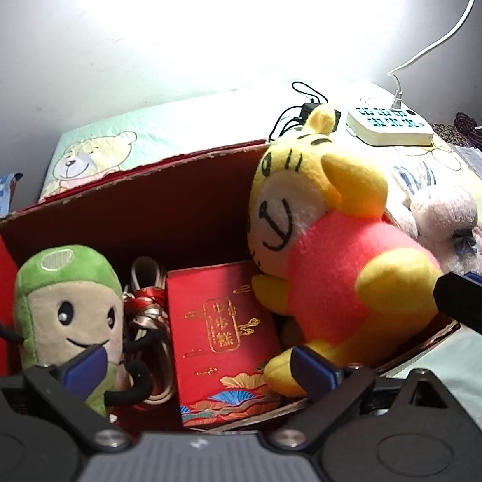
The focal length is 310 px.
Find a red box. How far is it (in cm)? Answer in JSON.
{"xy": [225, 339], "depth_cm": 22.8}
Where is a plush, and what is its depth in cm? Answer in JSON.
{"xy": [355, 283], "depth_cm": 13.9}
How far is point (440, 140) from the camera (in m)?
0.430
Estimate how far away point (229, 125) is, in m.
0.483
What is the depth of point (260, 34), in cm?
46.6
